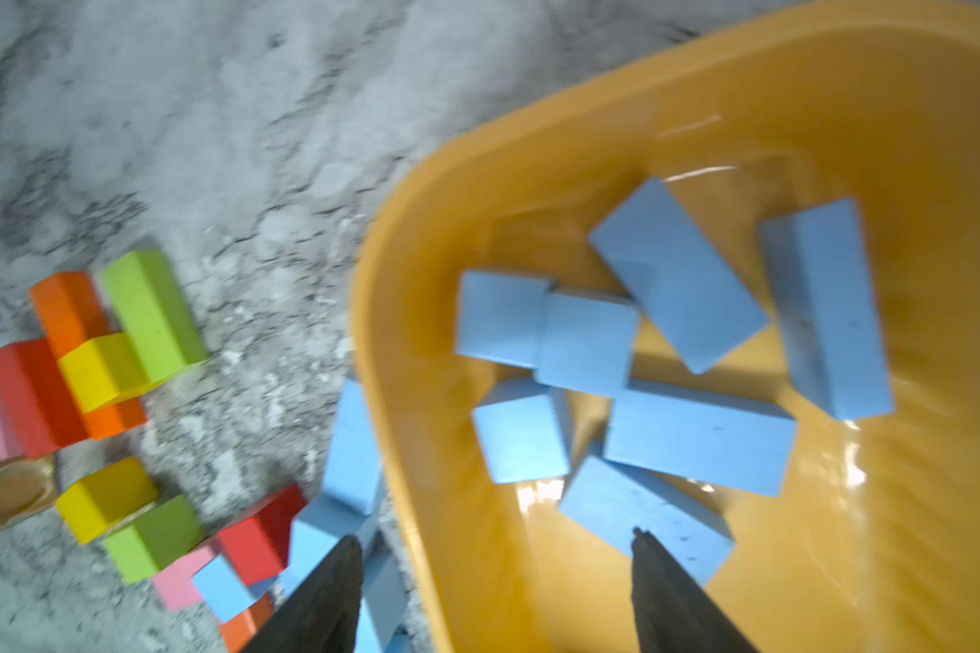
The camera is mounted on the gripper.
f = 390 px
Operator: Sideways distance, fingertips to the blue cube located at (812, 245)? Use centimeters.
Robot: Right 8.9 centimeters
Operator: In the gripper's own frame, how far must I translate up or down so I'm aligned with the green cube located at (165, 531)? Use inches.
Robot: Down 4.2 inches
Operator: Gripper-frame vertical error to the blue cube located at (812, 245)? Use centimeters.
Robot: Up 6.0 centimeters
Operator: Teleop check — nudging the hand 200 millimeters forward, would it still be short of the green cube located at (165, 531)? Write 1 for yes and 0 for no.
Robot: 0
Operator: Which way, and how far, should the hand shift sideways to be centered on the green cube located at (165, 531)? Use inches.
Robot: Left 7.7 inches
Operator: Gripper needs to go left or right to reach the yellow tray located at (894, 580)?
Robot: Right
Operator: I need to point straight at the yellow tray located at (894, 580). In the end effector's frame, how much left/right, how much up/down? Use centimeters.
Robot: Right 14.4 centimeters, then down 4.9 centimeters
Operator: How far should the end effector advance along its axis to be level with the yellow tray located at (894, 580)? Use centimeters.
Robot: Approx. 2.9 centimeters
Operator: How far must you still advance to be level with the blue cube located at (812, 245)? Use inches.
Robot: Approx. 1.9 inches
